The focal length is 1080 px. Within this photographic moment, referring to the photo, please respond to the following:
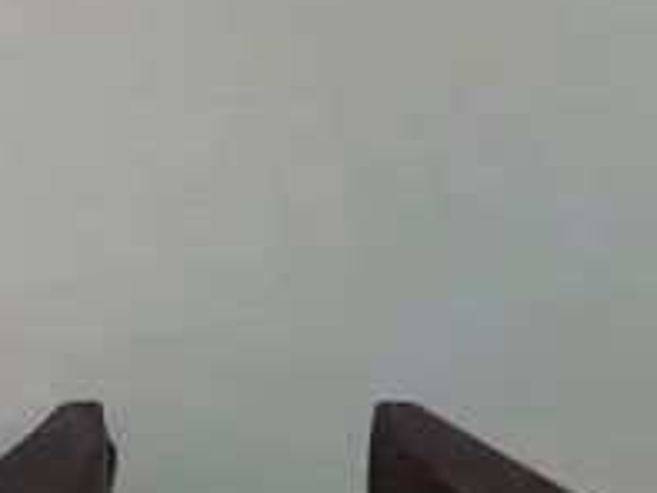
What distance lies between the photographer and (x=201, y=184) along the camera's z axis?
231mm

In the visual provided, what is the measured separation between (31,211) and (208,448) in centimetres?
6.3

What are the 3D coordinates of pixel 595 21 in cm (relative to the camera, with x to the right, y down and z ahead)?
(5.6, -4.8, 24.7)

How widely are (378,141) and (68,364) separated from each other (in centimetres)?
8.1

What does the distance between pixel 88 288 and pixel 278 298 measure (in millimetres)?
40

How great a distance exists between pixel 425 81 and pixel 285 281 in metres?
0.053

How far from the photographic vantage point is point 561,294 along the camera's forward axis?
23.2 centimetres

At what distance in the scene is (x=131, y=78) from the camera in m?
0.235

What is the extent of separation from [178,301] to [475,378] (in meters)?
0.062

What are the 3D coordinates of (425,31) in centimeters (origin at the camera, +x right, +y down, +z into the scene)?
(2.0, -4.7, 24.3)

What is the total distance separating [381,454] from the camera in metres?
0.103

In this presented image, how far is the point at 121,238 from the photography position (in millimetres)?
227

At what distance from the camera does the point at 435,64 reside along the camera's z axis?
241 millimetres

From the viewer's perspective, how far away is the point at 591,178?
0.238 m

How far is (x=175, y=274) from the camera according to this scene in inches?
8.89

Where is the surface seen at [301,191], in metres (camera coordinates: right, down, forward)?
(-0.007, -0.012, 0.232)

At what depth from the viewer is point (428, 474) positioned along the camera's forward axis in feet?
0.294

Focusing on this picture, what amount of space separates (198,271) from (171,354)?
0.061 feet
